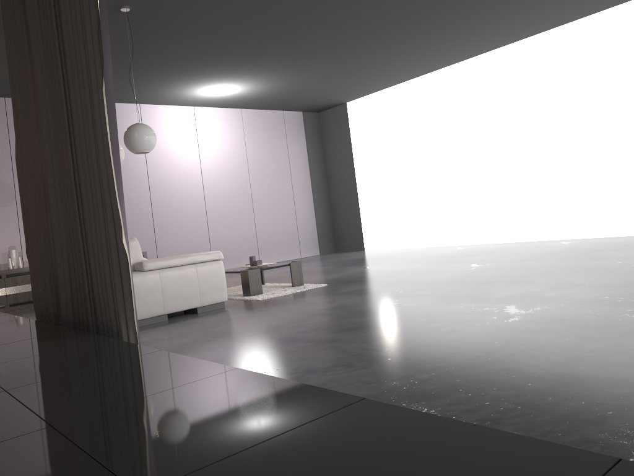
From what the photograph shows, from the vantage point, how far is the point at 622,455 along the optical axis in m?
1.40

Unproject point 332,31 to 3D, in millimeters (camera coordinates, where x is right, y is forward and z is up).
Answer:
(188, 6797, 2216)

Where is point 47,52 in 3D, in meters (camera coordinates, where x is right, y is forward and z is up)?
(-1.60, 3.26, 0.94)

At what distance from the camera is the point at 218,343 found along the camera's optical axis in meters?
3.47

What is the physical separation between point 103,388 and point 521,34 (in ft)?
25.8

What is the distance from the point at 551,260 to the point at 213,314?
11.3ft

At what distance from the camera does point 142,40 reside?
6.31m

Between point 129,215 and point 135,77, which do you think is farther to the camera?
point 129,215

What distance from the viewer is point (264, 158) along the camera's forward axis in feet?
35.0

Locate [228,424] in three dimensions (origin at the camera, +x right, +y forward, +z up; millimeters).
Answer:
(-179, 1113, -434)

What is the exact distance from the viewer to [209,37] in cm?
647

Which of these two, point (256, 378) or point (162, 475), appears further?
point (256, 378)

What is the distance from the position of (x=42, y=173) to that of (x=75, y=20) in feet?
3.83

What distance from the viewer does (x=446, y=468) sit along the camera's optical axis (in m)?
0.82

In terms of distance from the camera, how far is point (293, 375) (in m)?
2.53

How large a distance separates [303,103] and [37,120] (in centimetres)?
744

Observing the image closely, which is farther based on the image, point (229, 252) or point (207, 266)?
point (229, 252)

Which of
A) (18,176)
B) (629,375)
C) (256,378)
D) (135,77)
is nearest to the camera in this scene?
(256,378)

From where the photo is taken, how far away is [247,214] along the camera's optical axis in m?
10.3

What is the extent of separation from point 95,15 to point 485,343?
2.44 meters

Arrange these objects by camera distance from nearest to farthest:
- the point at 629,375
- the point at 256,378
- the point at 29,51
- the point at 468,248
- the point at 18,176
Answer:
the point at 256,378 < the point at 629,375 < the point at 29,51 < the point at 18,176 < the point at 468,248

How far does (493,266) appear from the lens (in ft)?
18.7

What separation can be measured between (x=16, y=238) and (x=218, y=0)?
15.5ft
